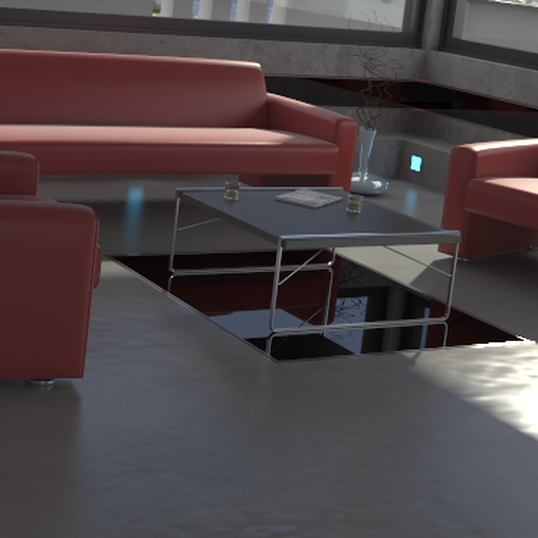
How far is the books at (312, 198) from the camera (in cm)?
648.7
